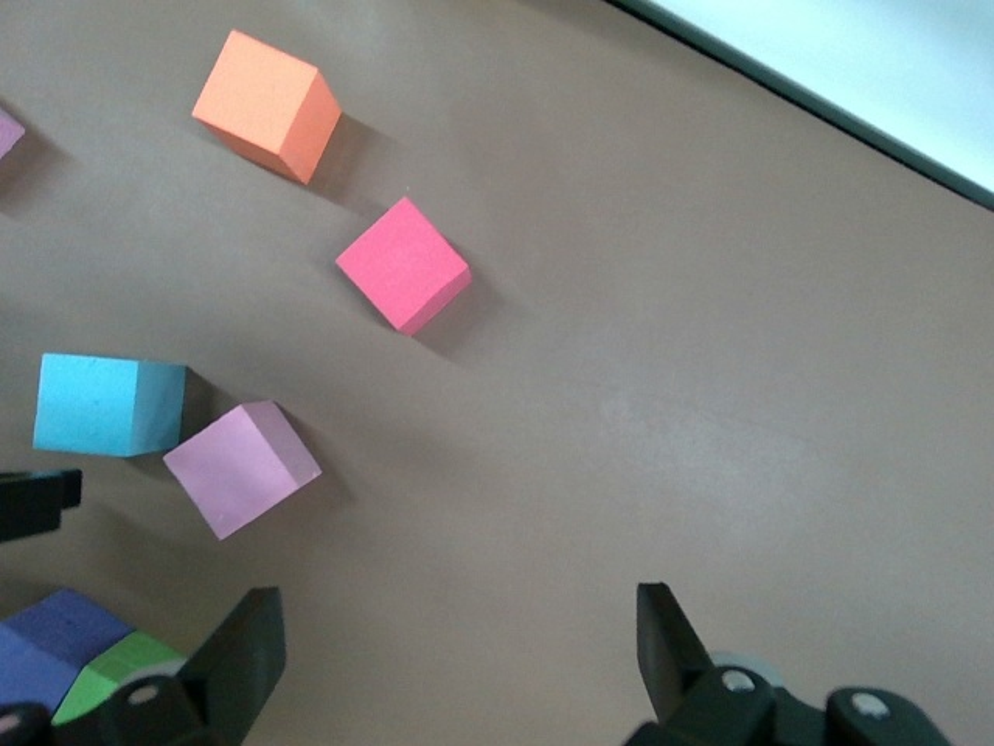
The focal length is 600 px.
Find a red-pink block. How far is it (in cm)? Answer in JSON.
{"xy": [401, 263], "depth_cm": 37.4}
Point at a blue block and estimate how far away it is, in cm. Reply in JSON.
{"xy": [101, 404], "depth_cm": 36.8}
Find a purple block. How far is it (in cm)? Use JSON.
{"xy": [246, 462], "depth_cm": 37.0}
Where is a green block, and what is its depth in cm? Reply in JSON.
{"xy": [140, 651], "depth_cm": 40.7}
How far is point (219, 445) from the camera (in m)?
0.370
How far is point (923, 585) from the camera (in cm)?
43.9
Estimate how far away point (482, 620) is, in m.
0.431
